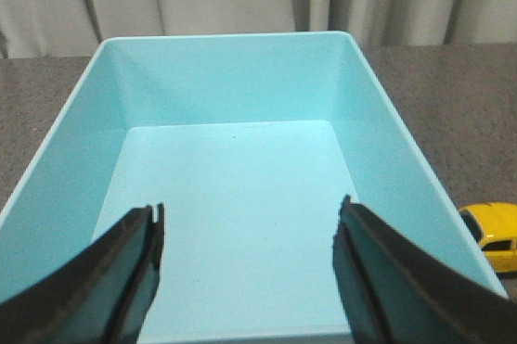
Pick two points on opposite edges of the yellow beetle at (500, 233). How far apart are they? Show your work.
Actual size: about 4.9 cm
Edge pixels: (500, 202), (500, 272)
Apparent size = 272 - 202 = 70 px
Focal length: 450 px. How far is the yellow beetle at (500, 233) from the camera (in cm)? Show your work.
Depth = focal length * actual size / apparent size = 450 * 4.9 / 70 = 31.5 cm
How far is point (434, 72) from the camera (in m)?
0.598
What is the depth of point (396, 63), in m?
0.622
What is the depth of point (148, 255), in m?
0.108
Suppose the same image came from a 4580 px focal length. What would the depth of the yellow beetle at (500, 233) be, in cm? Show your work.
Depth = focal length * actual size / apparent size = 4580 * 4.9 / 70 = 320.6 cm
